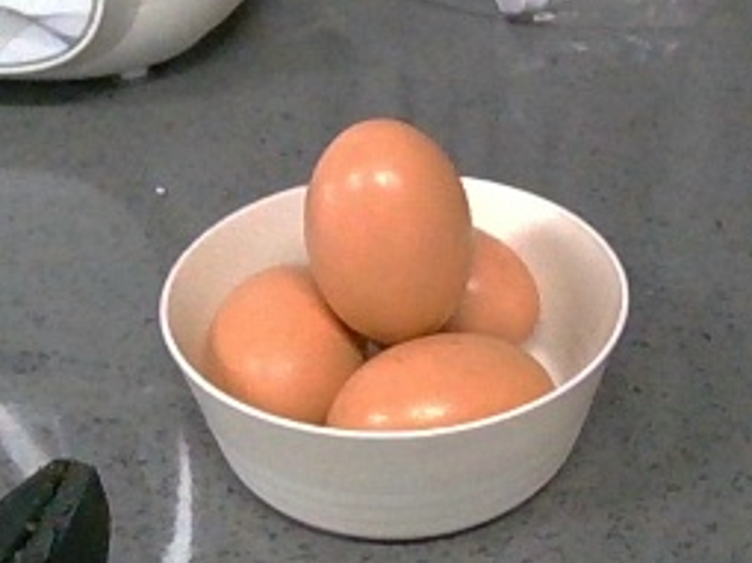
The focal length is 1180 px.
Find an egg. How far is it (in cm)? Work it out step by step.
Location: (387, 201)
Opposite edges: (387, 119), (387, 343)
Size in the image = 343 − 119 = 224 px
Actual size ≈ 5.6 cm
Distance = focal length × actual size ÷ size in the image = 1180 × 5.6 ÷ 224 = 29.5 cm
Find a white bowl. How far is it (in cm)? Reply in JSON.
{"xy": [452, 478], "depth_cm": 26.9}
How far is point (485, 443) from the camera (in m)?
0.263
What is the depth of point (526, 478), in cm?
28.7
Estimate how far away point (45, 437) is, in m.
0.321
